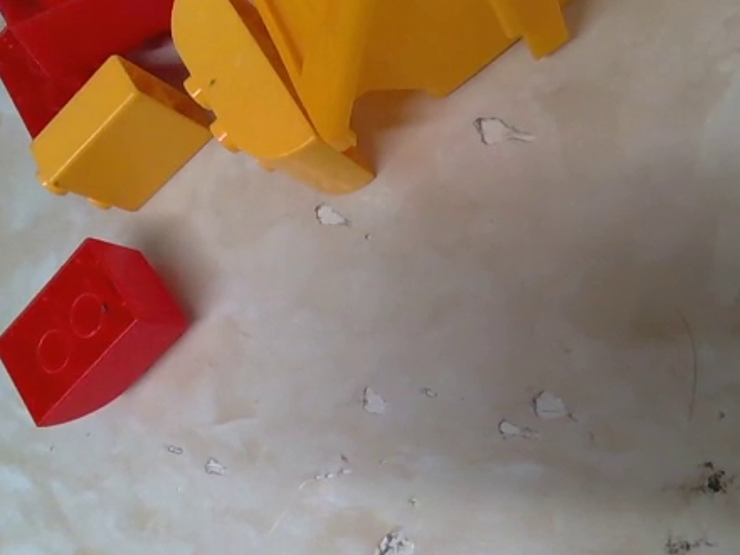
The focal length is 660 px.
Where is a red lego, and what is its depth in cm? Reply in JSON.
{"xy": [101, 322], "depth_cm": 18.0}
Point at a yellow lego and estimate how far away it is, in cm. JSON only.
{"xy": [126, 132], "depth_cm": 18.2}
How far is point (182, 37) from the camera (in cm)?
16.9
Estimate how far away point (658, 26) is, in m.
0.16
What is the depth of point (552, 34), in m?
0.16
